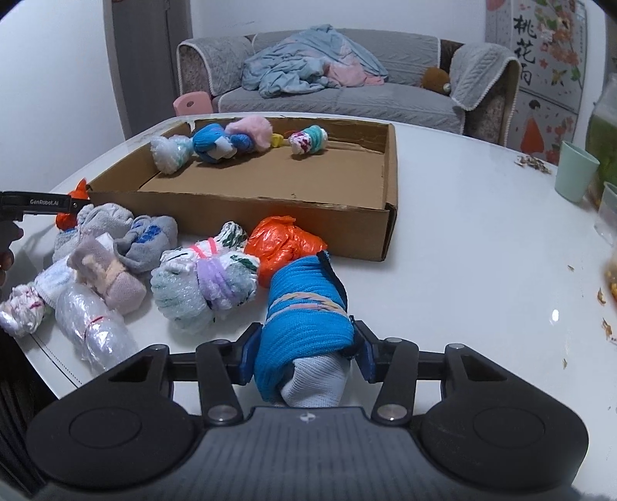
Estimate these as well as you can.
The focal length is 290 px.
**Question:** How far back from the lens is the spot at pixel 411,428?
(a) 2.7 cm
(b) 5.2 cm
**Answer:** (b)

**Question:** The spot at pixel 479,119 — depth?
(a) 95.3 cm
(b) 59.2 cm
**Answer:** (a)

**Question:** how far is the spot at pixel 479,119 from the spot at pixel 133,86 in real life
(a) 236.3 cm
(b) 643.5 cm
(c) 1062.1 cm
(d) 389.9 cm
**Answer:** (a)

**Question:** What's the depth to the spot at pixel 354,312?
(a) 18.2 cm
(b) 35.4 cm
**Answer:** (a)

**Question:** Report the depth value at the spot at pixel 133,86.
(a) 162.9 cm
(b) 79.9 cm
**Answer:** (a)

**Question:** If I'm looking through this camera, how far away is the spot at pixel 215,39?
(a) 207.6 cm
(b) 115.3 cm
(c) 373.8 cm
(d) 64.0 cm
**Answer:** (b)

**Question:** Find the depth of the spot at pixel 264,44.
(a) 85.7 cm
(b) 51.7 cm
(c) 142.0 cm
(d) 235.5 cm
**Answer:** (c)

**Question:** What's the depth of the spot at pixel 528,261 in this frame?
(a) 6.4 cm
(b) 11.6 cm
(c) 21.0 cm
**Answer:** (c)

